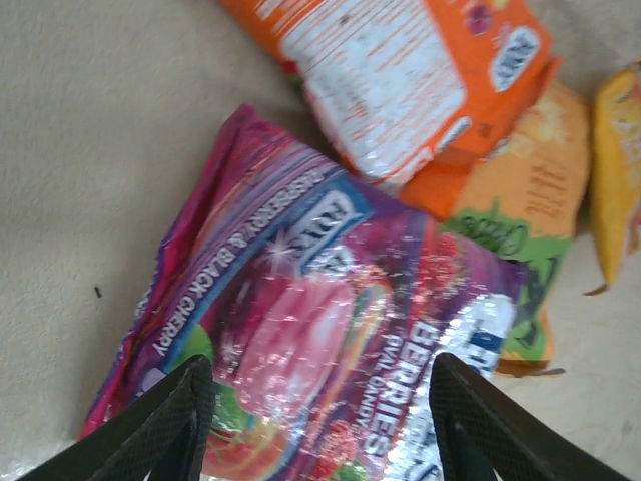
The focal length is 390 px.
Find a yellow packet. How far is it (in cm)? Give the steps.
Pixel: (615, 190)
Edge pixels: (615, 278), (617, 74)
Size in the image = sqrt((617 - 615)^2 + (278 - 74)^2) = 204 px
True size ≈ 11.4 cm
Depth = focal length * true size / size in the image = 390 * 11.4 / 204 = 21.8 cm
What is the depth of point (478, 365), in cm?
15.7
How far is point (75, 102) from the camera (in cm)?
12.3
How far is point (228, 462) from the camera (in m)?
0.133
